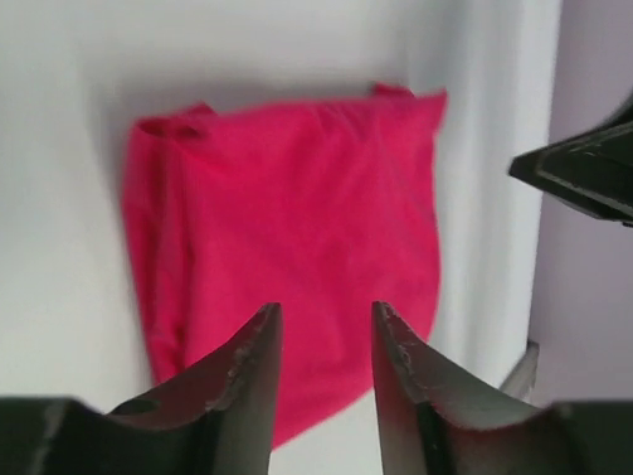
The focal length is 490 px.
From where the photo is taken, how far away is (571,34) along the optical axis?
601mm

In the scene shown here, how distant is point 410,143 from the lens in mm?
345

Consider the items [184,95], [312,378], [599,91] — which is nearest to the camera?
[184,95]

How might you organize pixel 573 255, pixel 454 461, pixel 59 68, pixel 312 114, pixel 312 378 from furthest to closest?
pixel 573 255 > pixel 312 378 > pixel 312 114 > pixel 59 68 > pixel 454 461

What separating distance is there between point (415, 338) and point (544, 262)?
70.3 centimetres

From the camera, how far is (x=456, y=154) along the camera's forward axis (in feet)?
1.425

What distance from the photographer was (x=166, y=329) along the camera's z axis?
0.224 metres

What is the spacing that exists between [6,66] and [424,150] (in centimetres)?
26.6

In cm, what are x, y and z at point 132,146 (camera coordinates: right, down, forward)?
(-7.4, -3.7, 20.2)

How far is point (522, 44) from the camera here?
0.508 m

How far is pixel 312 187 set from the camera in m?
0.281

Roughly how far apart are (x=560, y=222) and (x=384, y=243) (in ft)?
1.522

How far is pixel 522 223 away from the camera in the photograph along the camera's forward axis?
24.36 inches

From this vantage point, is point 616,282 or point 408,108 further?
point 616,282

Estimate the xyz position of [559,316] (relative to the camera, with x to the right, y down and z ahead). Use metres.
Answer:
(0.383, 0.125, 0.757)

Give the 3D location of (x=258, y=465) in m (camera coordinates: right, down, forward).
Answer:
(-0.012, 0.047, 0.099)

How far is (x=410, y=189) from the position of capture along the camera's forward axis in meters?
0.362

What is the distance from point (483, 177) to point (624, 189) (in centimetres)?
20.1

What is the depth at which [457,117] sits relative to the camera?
1.391ft

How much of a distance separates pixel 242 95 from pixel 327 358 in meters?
0.174

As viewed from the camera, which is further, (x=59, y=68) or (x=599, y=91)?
(x=599, y=91)

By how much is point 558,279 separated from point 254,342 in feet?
2.400
